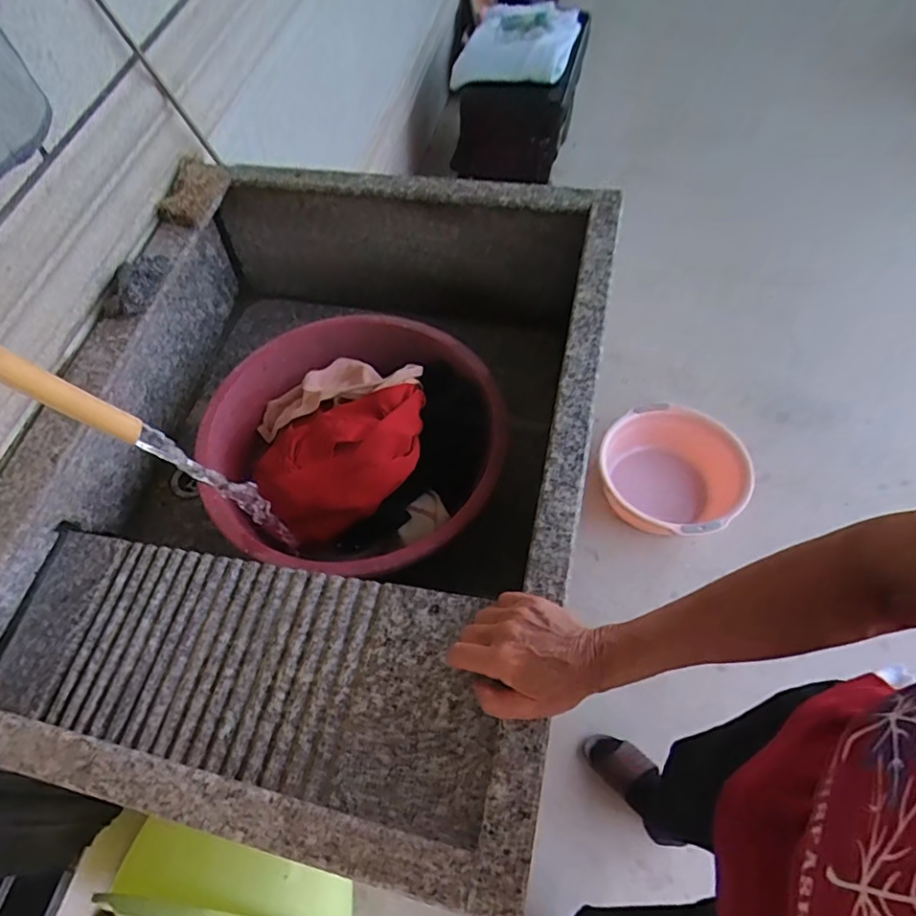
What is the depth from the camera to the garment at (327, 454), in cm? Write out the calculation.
Edges: (263, 496), (424, 394)
Real size across the line of sight ~ 22.1 cm
Size in the image = sqrt((424 - 263)**2 + (496 - 394)**2) = 191 px
Focal length ~ 570 px
Distance = focal length * real size / size in the image = 570 * 22.1 / 191 = 66.0 cm
